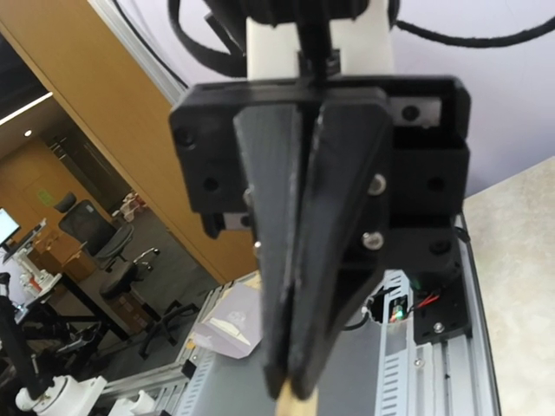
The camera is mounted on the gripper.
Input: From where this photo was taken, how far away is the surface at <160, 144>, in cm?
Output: 148.3
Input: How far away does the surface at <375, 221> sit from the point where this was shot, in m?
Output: 0.138
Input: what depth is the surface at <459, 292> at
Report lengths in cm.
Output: 50.3
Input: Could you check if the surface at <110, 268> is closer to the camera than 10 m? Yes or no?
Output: yes
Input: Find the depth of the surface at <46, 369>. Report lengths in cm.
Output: 87.0
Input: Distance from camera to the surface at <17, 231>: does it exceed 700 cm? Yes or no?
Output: no
